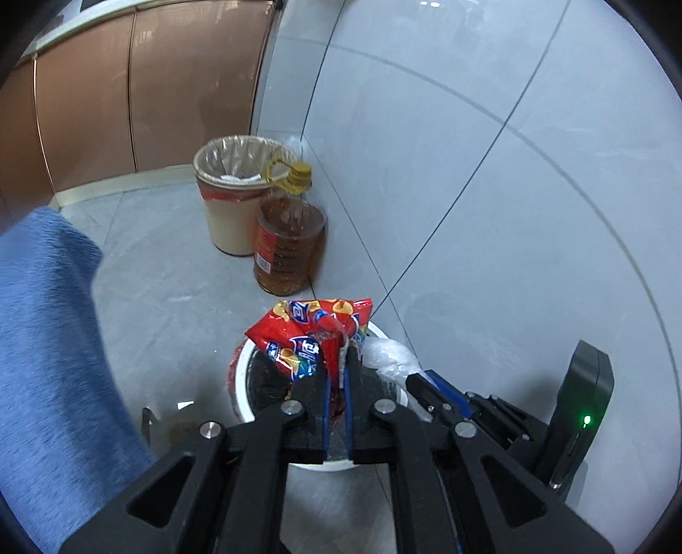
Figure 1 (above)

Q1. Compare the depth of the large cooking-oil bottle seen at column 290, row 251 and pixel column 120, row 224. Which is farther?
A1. pixel column 120, row 224

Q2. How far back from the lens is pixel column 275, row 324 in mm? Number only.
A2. 138

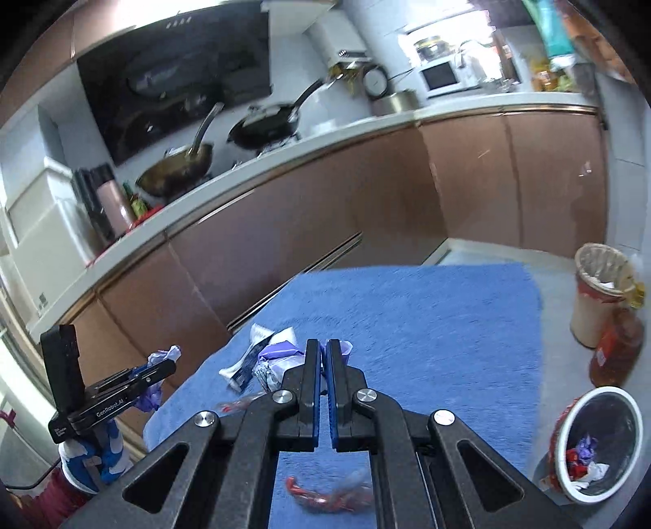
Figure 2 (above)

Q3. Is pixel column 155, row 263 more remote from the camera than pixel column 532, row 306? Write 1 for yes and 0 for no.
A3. 1

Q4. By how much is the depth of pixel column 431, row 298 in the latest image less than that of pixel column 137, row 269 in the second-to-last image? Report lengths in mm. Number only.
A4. 202

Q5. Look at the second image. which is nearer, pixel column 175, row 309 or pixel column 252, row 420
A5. pixel column 252, row 420

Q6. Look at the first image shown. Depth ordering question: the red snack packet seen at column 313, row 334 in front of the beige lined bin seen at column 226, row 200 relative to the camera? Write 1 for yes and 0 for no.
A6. 1

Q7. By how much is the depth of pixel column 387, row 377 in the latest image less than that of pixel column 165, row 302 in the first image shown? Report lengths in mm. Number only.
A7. 268

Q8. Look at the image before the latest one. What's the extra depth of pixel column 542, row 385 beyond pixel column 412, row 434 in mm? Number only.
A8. 117

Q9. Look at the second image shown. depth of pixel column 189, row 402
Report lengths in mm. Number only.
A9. 418

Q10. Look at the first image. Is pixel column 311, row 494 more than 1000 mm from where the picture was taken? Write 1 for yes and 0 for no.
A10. 0

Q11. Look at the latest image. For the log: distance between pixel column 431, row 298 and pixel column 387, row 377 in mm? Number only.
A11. 166

